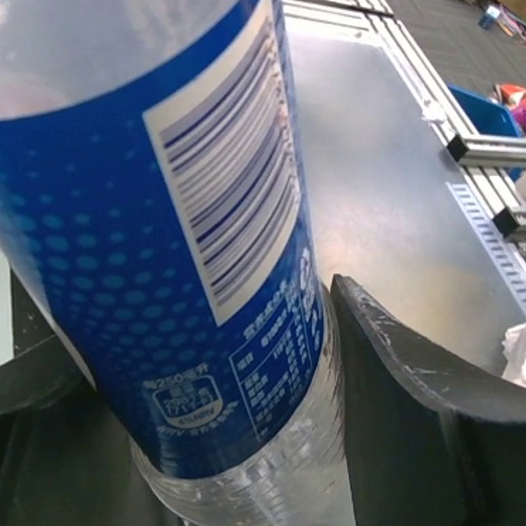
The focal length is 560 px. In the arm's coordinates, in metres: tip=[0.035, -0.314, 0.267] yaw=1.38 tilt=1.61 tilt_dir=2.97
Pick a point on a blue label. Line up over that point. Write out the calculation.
Blue label: at (145, 206)
Where the gripper would land: (105, 519)
Gap right in the image ≈ -0.034 m, after correcting for the viewing angle (in raw pixels, the point is right of the landing spot)
Gap up in the image ≈ -0.042 m, after correcting for the viewing angle (in raw pixels, the point is above the landing spot)
Image right, in the arm's axes = (cos(yaw), sin(yaw)) = (cos(1.38), sin(1.38)) = (0.190, 0.982)
Image up, in the arm's axes = (-sin(yaw), cos(yaw)) = (-0.982, 0.190)
Move = gap right * image right + gap up * image up = -0.034 * (0.190, 0.982) + (-0.042) * (-0.982, 0.190) = (0.035, -0.041) m
Target = tip + move = (0.035, -0.314) + (0.035, -0.041) = (0.070, -0.355) m
Distance to move = sqrt(0.035^2 + (-0.041)^2) = 0.054 m
Lined up already (within 0.02 m)? 0.054 >= 0.02, so no
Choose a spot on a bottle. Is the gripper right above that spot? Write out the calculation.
Bottle: at (75, 33)
Where the gripper would land: (105, 519)
Gap right in the image ≈ -0.045 m
Gap up in the image ≈ -0.035 m, after correcting for the viewing angle (in raw pixels, the point is above the landing spot)
Image right, in the arm's axes = (cos(yaw), sin(yaw)) = (cos(1.38), sin(1.38)) = (0.190, 0.982)
Image up, in the arm's axes = (-sin(yaw), cos(yaw)) = (-0.982, 0.190)
Move = gap right * image right + gap up * image up = -0.045 * (0.190, 0.982) + (-0.035) * (-0.982, 0.190) = (0.026, -0.051) m
Target = tip + move = (0.035, -0.314) + (0.026, -0.051) = (0.061, -0.365) m
Distance to move = sqrt(0.026^2 + (-0.051)^2) = 0.057 m
Lined up (within 0.02 m)? 0.057 >= 0.02, so no
